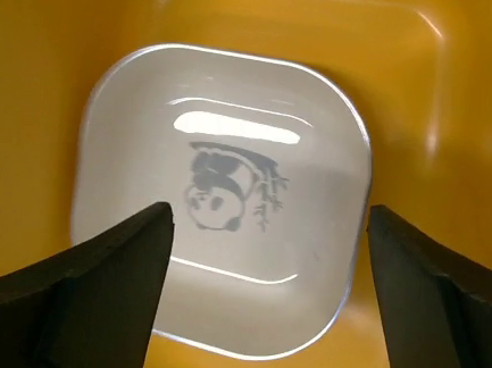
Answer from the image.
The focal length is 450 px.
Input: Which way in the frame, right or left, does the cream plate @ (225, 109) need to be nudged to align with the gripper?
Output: Right.
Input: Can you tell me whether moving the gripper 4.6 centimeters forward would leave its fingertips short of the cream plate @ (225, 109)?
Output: Yes.
